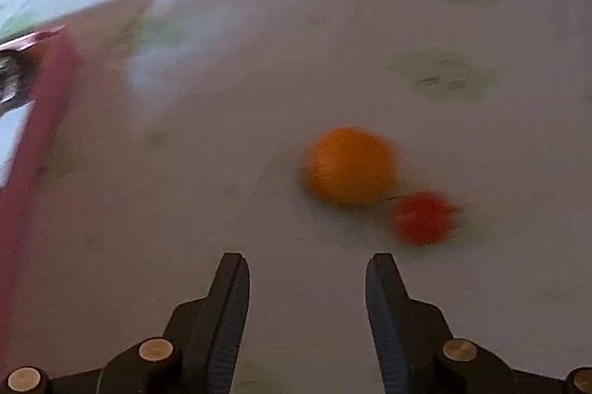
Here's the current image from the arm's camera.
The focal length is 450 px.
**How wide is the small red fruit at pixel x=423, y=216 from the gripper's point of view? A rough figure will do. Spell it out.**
Three centimetres

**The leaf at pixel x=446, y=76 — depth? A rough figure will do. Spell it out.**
Twenty-six centimetres

